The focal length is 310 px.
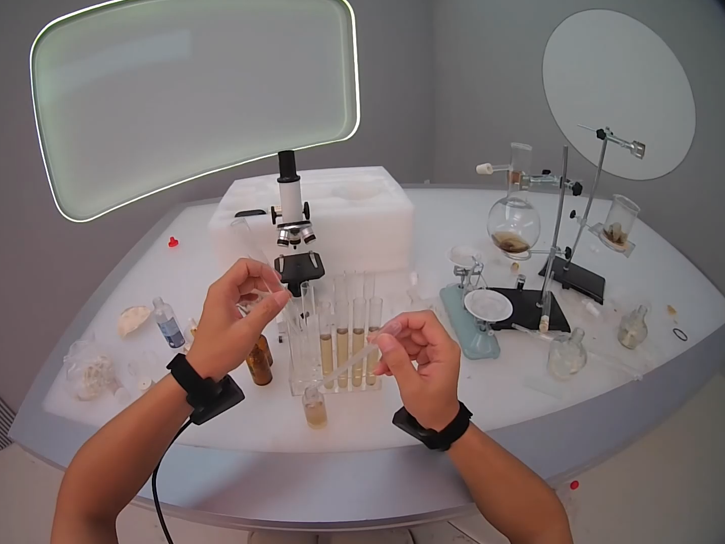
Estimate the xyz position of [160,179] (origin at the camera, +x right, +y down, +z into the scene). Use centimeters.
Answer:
(-92.5, -44.3, 117.6)

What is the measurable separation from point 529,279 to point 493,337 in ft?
0.910

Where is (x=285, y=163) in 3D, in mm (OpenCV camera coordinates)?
(-118, -171, 458)

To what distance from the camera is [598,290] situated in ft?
2.038

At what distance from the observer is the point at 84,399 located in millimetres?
334

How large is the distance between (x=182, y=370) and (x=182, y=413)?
0.044m

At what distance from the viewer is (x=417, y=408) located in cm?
28.7

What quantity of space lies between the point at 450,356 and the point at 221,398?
242mm

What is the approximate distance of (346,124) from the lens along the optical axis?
67.06 inches

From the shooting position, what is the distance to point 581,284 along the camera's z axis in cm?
64.7

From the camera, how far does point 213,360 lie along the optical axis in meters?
0.259

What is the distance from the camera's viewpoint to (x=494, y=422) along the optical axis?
0.391 m

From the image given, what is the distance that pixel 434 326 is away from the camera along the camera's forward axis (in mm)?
290

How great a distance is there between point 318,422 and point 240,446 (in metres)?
0.115

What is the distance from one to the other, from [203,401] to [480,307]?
0.413 m

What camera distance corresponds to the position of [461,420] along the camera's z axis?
0.968 feet

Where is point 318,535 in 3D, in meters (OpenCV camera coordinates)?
(-0.074, 0.526, 0.449)

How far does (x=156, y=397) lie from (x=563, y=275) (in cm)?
85.4
